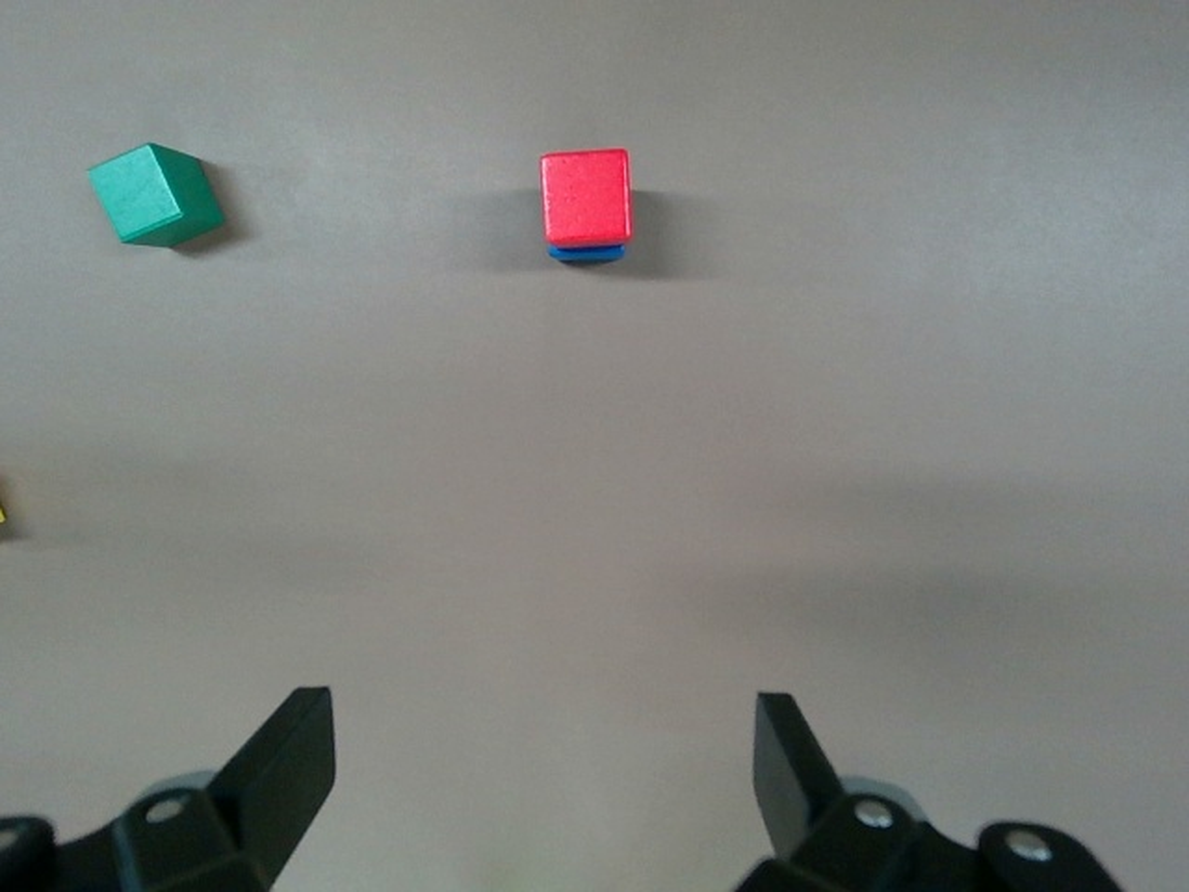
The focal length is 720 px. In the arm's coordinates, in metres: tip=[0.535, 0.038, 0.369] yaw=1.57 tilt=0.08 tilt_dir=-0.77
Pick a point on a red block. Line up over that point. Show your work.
Red block: pixel (584, 184)
Spot straight below the gripper: (606, 444)
Gap right in the picture ≈ -0.007 m
Gap up in the picture ≈ 0.165 m
Picture right, in the arm's axes = (cos(yaw), sin(yaw)) = (cos(1.57), sin(1.57)) = (0.001, 1.000)
Picture up, in the arm's axes = (-sin(yaw), cos(yaw)) = (-1.000, 0.001)
Move = gap right * picture right + gap up * picture up = -0.007 * (0.001, 1.000) + 0.165 * (-1.000, 0.001) = (-0.165, -0.007) m
Target = tip + move = (0.535, 0.038) + (-0.165, -0.007) = (0.370, 0.031) m
Length of the move = sqrt((-0.165)^2 + (-0.007)^2) = 0.165 m
Lined up already (within 0.02 m)? 0.165 >= 0.02, so no
